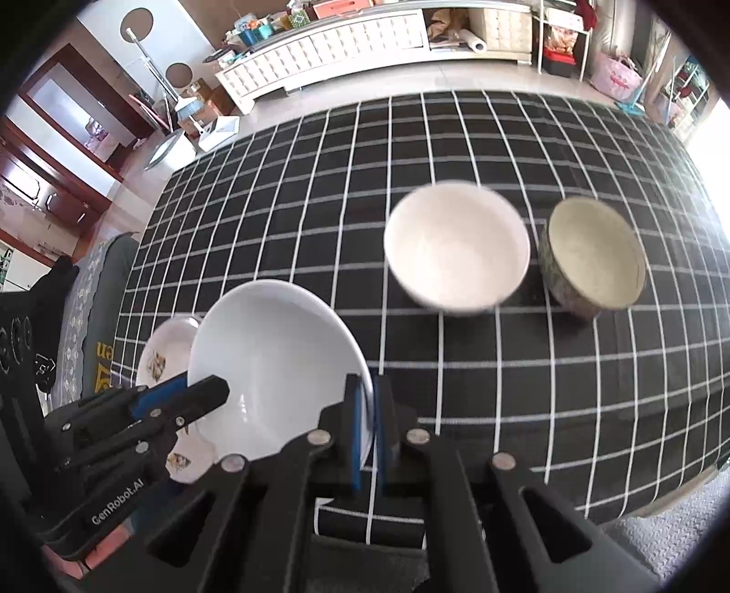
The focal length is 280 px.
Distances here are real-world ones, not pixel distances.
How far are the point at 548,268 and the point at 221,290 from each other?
355 mm

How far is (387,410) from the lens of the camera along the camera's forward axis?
93 millimetres

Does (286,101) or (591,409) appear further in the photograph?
(286,101)

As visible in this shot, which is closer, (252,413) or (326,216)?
(252,413)

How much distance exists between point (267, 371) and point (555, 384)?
0.228 metres

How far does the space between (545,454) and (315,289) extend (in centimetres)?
27.2

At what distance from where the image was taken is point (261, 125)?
1207 mm

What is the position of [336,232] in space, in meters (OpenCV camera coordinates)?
(-0.034, -0.084, 0.298)

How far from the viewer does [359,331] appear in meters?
0.257

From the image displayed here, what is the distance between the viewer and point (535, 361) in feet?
0.681

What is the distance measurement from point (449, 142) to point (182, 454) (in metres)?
0.500

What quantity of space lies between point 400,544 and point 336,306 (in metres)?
0.239

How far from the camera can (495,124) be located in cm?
29.3

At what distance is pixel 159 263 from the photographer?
385mm

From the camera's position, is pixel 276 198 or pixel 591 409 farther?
pixel 276 198

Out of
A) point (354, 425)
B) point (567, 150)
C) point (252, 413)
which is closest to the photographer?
point (354, 425)

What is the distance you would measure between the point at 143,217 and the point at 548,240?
2.036 metres

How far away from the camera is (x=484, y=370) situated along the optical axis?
0.218 m

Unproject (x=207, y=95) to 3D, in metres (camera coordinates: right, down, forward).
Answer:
(-1.024, -1.382, 1.176)

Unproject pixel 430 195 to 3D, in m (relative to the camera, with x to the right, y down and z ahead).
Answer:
(0.053, -0.096, 0.217)

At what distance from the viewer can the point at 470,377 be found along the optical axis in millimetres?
220

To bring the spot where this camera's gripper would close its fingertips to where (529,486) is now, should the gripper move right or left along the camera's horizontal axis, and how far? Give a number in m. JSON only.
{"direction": "right", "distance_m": 0.040}

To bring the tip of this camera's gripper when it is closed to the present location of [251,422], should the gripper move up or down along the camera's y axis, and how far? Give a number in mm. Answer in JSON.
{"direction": "down", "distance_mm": 32}

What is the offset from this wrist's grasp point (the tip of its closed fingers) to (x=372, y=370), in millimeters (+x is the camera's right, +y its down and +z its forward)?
(4, 17, 114)

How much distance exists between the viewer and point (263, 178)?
14.40 inches

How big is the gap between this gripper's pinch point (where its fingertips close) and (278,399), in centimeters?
6.2

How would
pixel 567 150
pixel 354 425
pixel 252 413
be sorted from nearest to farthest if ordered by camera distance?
pixel 354 425 → pixel 252 413 → pixel 567 150
